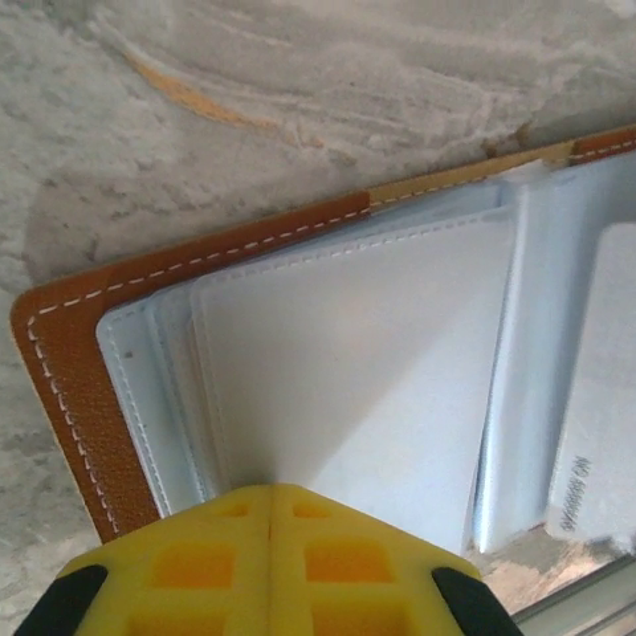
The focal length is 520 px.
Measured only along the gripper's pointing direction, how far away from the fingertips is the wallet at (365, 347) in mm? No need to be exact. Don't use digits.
Ten millimetres
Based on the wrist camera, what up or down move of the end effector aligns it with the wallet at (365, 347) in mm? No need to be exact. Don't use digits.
Twenty-nine millimetres up
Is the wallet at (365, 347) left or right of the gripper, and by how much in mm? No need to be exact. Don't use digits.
Sixteen millimetres right
